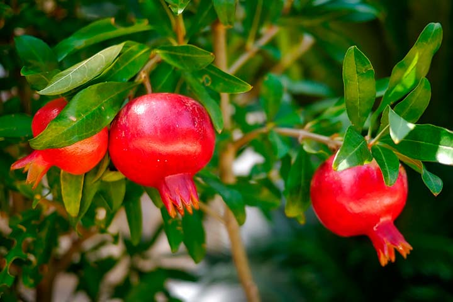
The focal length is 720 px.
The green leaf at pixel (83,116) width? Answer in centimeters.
2.6 cm
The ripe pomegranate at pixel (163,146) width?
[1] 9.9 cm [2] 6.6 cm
2
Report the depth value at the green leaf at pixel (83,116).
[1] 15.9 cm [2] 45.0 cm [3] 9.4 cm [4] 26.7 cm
2
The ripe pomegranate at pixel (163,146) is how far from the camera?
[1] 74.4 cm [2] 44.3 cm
2
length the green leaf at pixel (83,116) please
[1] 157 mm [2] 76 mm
2
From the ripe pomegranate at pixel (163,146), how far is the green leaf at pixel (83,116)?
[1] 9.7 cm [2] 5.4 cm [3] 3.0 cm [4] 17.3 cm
2
